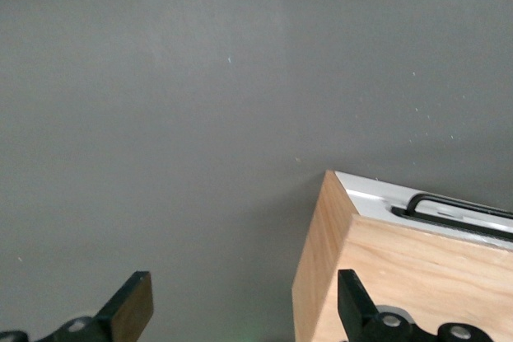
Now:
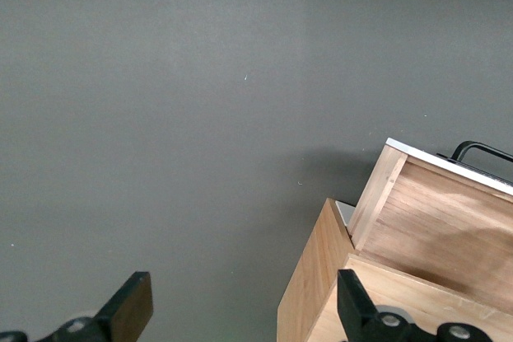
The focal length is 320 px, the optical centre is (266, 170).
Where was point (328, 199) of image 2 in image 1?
[327, 171]
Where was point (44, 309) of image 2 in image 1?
[58, 320]
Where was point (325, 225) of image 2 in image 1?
[327, 195]
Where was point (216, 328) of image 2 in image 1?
[232, 317]
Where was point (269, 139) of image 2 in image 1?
[261, 118]
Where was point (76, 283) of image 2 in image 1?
[86, 289]
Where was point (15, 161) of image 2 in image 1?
[10, 174]
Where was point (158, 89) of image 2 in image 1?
[143, 81]
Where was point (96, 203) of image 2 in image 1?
[96, 205]
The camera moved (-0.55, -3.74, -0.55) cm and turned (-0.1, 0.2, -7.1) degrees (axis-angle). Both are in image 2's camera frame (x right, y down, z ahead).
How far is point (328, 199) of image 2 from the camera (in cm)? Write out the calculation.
Same point in image 1: (327, 171)
Lens distortion: small
With the camera's turn undone = (327, 171) rotated by (0.1, -0.2, 7.1) degrees = (325, 178)
Shift in y = 178 - 199 = -21 px
Pixels from centre = 178 - 170 = 8 px
Depth = (focal length · move down - pixels from centre · move ahead) / shift = (320 · (-3.74) - 8 · (-0.55)) / (-21) = (-1196.8 - (-4.4)) / (-21) = -1192.4 / (-21) = 56.8 cm
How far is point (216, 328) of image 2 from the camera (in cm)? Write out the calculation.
Same point in image 1: (232, 317)
Lens distortion: small
With the camera's turn undone = (232, 317) rotated by (0.1, -0.2, 7.1) degrees = (213, 311)
Shift in y = 311 - 328 = -17 px
Pixels from centre = 311 - 170 = 141 px
Depth = (focal length · move down - pixels from centre · move ahead) / shift = (320 · (-3.74) - 141 · (-0.55)) / (-17) = (-1196.8 - (-77.55)) / (-17) = -1119.25 / (-17) = 65.8 cm
